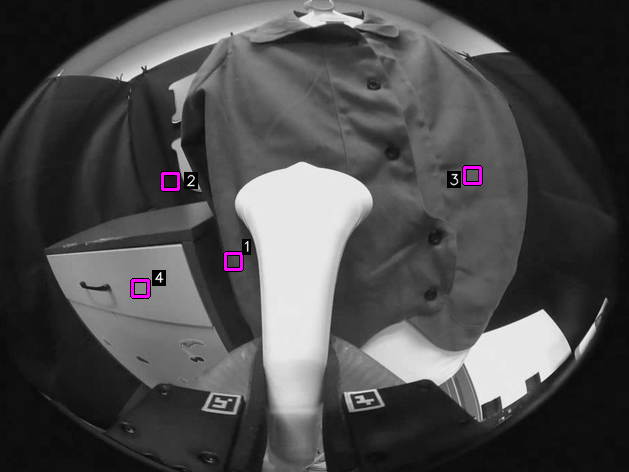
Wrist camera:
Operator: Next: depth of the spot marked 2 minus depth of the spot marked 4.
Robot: roughly 680 mm
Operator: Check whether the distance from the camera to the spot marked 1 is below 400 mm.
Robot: yep
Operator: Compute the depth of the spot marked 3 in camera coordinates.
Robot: roughly 210 mm
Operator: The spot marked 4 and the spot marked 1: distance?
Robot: roughly 199 mm
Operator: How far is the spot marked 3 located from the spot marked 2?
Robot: roughly 1210 mm
